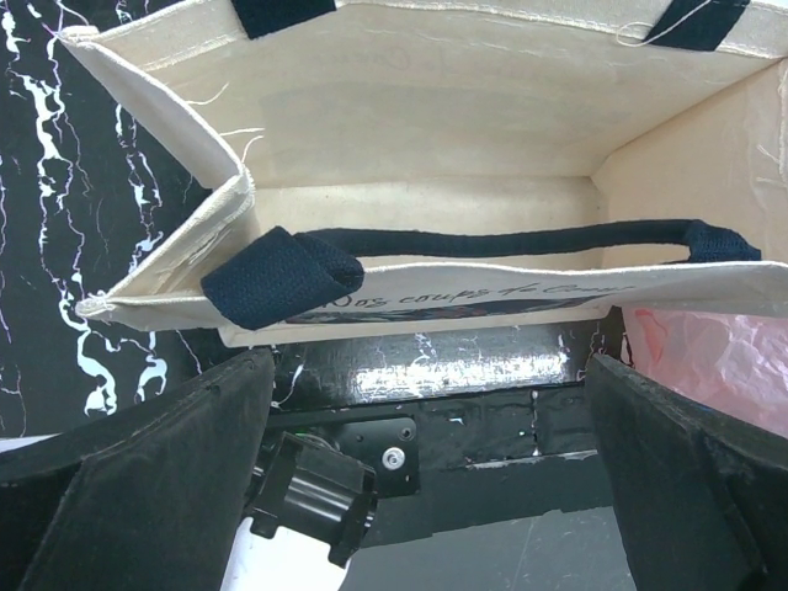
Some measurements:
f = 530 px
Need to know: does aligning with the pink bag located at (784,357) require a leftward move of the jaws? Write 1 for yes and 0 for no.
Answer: 0
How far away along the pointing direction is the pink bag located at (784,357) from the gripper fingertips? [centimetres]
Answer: 10
